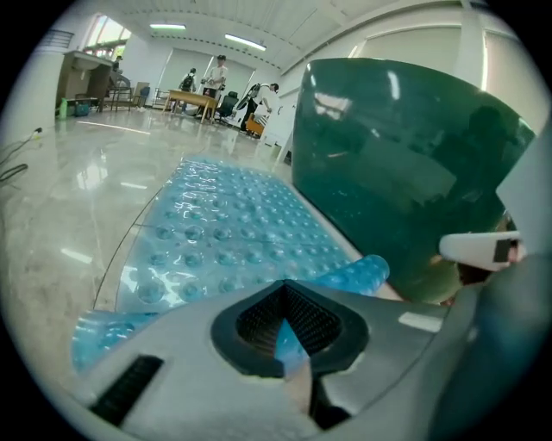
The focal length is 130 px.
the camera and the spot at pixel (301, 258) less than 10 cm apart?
no
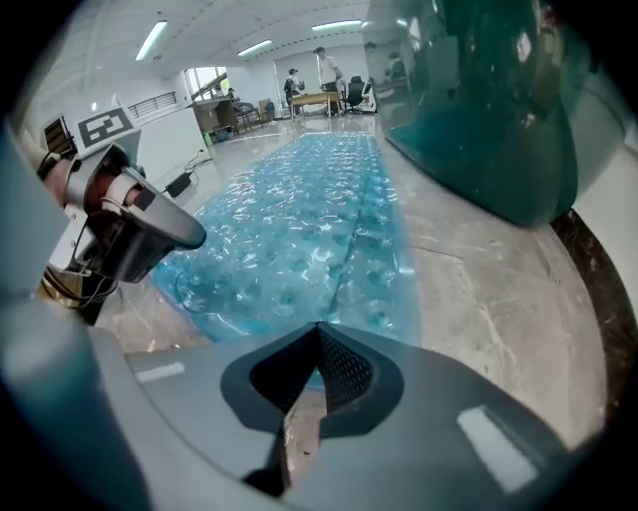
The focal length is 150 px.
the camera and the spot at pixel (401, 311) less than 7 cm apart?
no
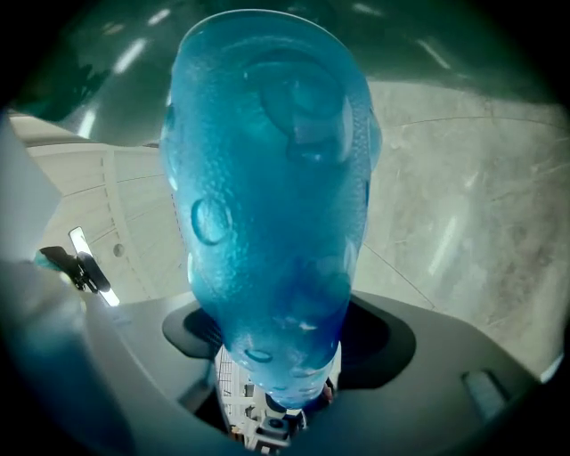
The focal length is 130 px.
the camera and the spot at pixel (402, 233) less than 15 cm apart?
no
